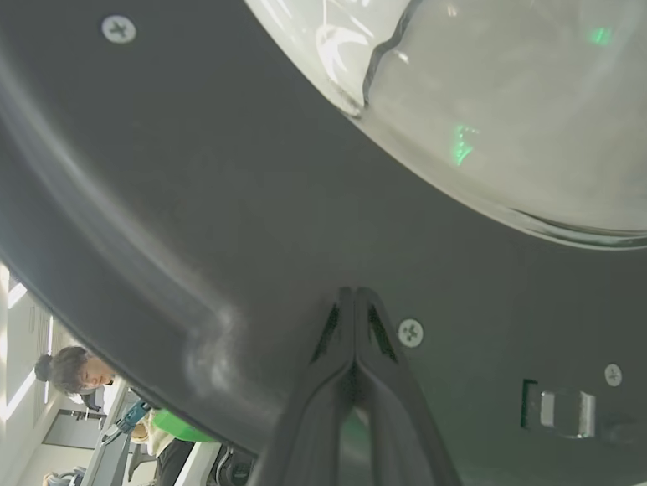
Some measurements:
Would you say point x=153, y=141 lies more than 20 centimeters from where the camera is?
Nope.
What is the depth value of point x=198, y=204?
9.2 centimeters.
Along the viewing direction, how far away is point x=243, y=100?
9.9 centimeters.
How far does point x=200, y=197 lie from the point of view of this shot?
9.3 centimeters.
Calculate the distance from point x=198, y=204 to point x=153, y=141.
1.7 centimeters.
